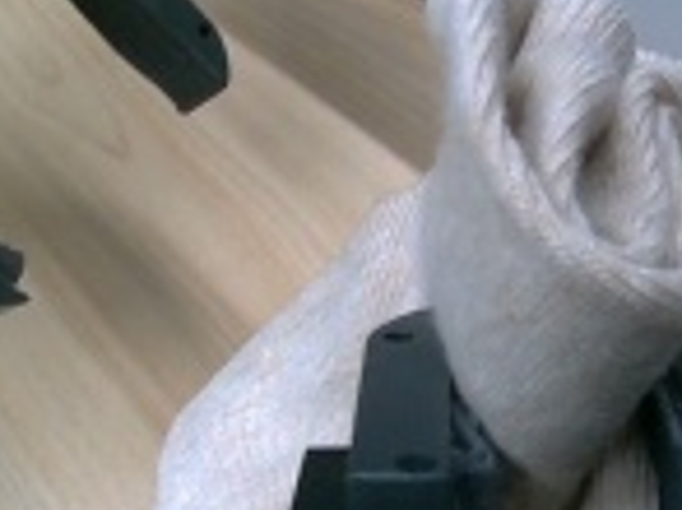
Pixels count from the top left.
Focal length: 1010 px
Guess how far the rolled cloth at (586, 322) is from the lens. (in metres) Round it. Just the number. 0.07
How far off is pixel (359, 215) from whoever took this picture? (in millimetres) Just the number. 262
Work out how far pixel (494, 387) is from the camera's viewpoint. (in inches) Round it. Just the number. 3
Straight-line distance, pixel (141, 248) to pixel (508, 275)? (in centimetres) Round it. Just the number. 21
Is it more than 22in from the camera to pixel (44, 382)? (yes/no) No.
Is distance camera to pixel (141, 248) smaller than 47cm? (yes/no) Yes.
